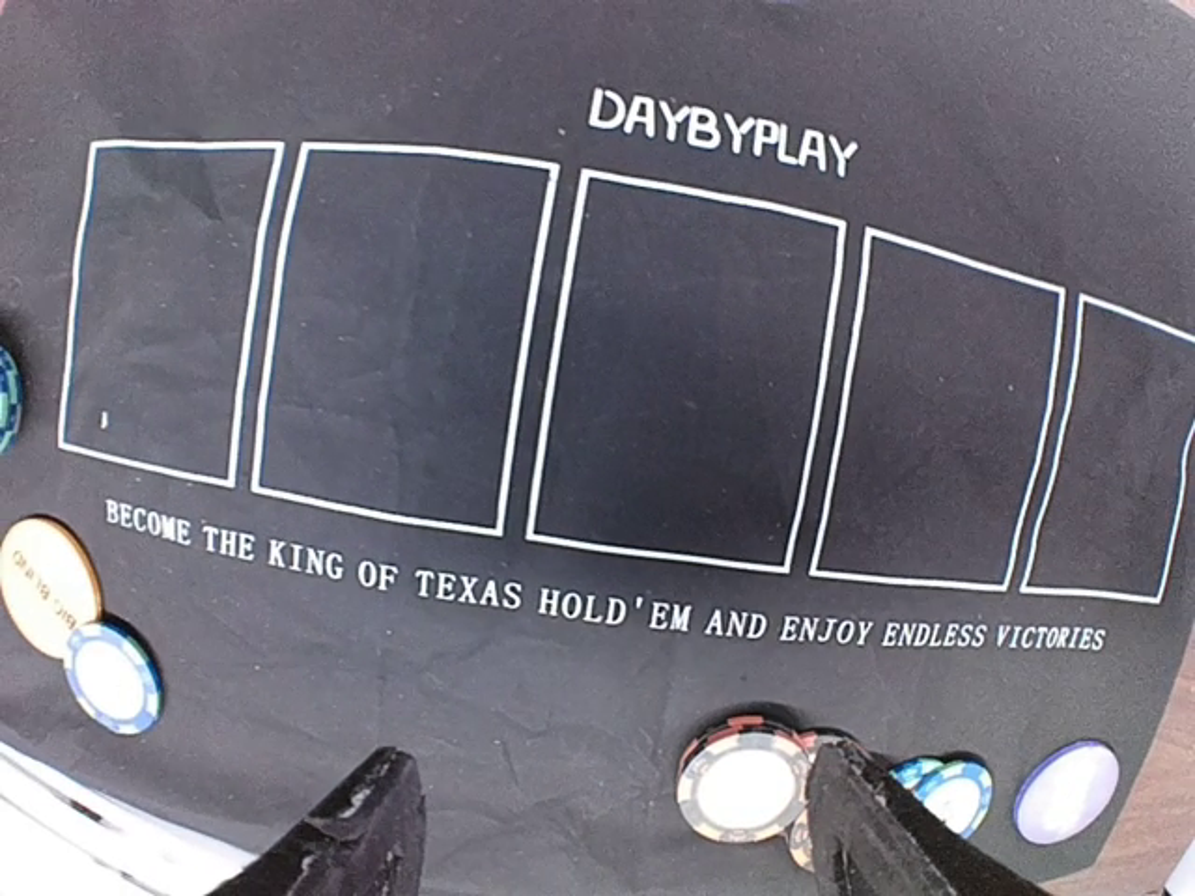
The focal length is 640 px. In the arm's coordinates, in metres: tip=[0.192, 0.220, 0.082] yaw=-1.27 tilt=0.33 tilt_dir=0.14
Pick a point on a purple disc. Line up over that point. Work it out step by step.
Purple disc: pixel (1068, 792)
Where the gripper would land: (600, 626)
Offset right in the image ≈ 0.176 m
Offset up in the image ≈ -0.089 m
Image right, in the arm's axes = (cos(yaw), sin(yaw)) = (cos(-1.27), sin(-1.27)) = (0.296, -0.955)
Image up, in the arm's axes = (-sin(yaw), cos(yaw)) = (0.955, 0.296)
Move = offset right · image right + offset up · image up = 0.176 · (0.296, -0.955) + (-0.089) · (0.955, 0.296) = (-0.033, -0.194) m
Target = tip + move = (0.192, 0.220) + (-0.033, -0.194) = (0.159, 0.026) m
Length of the move = √((-0.033)² + (-0.194)²) = 0.197 m
Already lined up (within 0.02 m)? 0.197 ≥ 0.02, so no
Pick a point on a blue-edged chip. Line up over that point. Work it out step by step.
Blue-edged chip: pixel (114, 680)
Where the gripper would land: (600, 626)
Offset right in the image ≈ -0.158 m
Offset up in the image ≈ -0.022 m
Image right, in the arm's axes = (cos(yaw), sin(yaw)) = (cos(-1.27), sin(-1.27)) = (0.296, -0.955)
Image up, in the arm's axes = (-sin(yaw), cos(yaw)) = (0.955, 0.296)
Move = offset right · image right + offset up · image up = -0.158 · (0.296, -0.955) + (-0.022) · (0.955, 0.296) = (-0.068, 0.144) m
Target = tip + move = (0.192, 0.220) + (-0.068, 0.144) = (0.124, 0.364) m
Length of the move = √((-0.068)² + 0.144²) = 0.159 m
Already lined up (within 0.02 m)? 0.159 ≥ 0.02, so no
